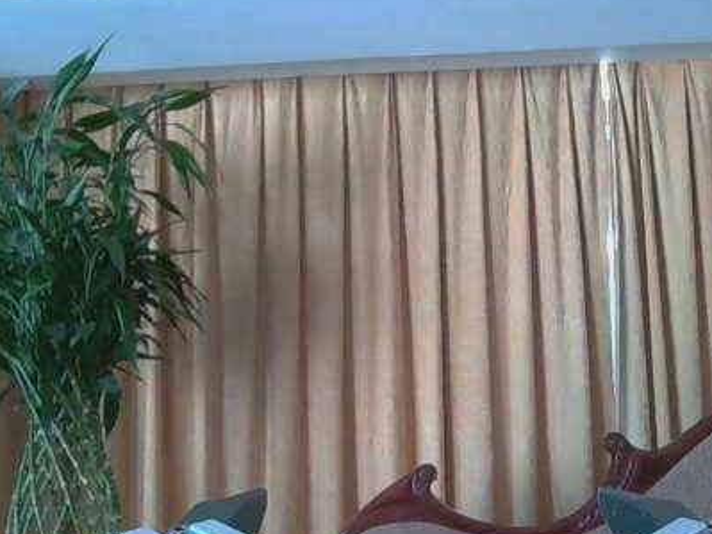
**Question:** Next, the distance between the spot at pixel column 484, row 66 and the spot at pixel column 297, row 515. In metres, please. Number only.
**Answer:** 1.85

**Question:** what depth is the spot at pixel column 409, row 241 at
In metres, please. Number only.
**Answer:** 2.69

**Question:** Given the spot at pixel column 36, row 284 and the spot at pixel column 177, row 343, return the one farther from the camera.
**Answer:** spot at pixel column 177, row 343

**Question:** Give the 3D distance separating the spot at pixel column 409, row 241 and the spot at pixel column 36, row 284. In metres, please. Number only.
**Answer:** 1.31

